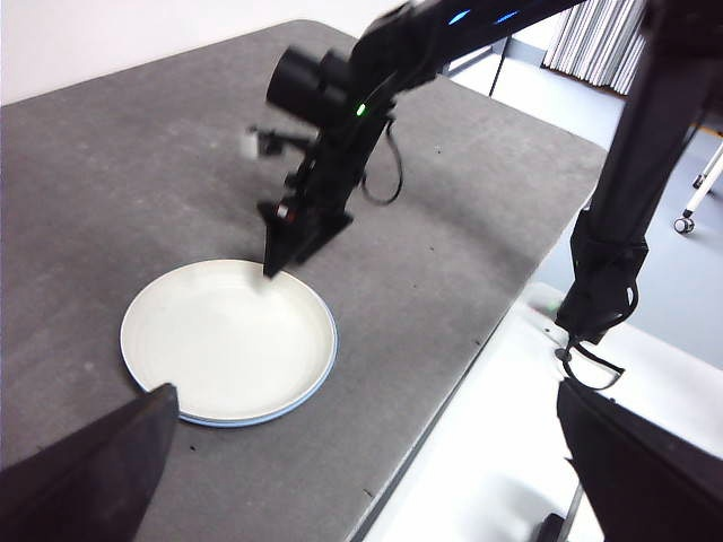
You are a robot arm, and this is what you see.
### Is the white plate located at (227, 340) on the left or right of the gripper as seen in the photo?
left

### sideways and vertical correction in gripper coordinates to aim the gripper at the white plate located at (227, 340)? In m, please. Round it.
0.15 m to the left / 0.19 m down

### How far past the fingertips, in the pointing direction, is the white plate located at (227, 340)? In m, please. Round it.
0.37 m

